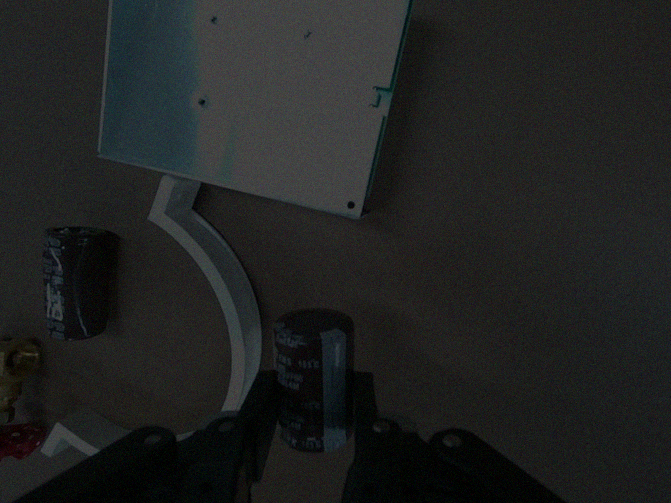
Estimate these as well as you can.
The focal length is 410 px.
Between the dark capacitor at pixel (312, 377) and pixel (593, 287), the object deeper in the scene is pixel (593, 287).
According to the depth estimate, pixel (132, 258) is twenty-four centimetres from the camera.
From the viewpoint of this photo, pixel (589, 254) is nineteen centimetres away.
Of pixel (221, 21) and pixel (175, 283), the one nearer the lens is pixel (221, 21).
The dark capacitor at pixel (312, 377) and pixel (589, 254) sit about fourteen centimetres from each other.
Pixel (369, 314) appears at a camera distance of twenty-two centimetres.
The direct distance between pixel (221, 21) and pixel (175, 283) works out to fourteen centimetres.
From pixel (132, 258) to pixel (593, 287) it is twenty-five centimetres.
